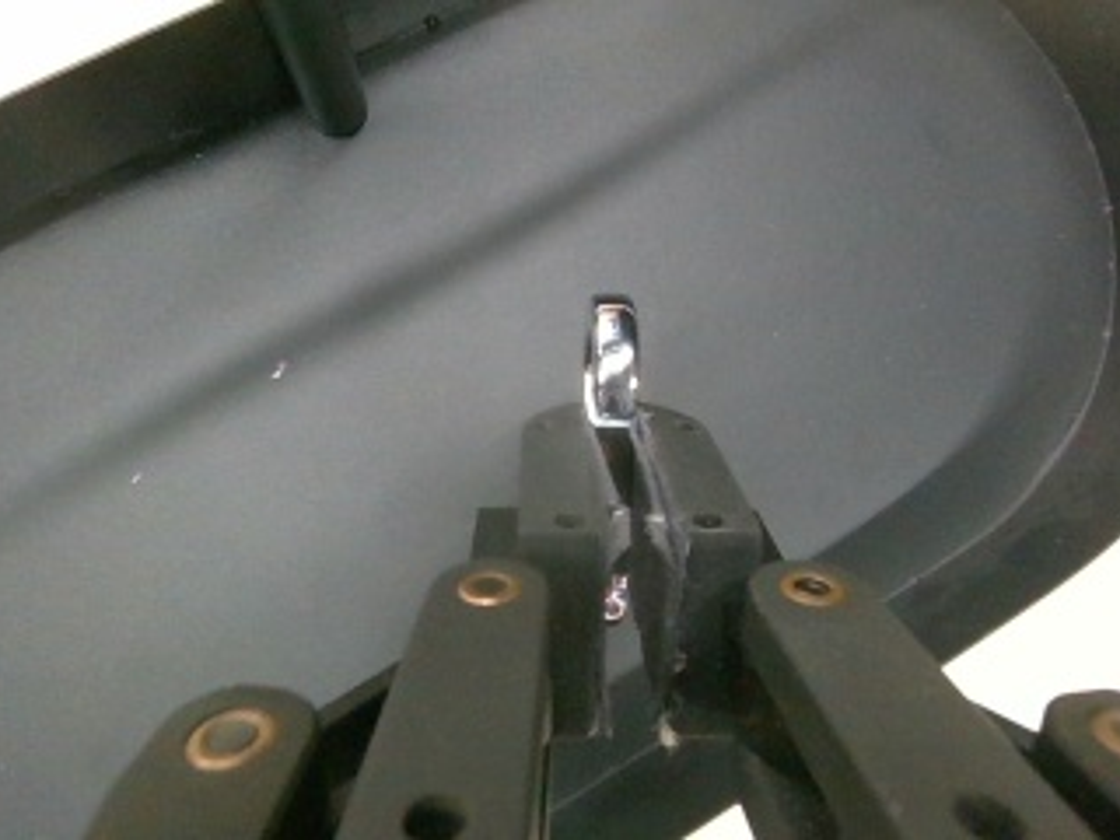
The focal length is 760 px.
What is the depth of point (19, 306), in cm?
14.1
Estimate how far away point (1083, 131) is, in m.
0.17
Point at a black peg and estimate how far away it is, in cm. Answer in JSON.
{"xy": [313, 68], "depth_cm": 12.9}
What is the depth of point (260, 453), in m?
0.14
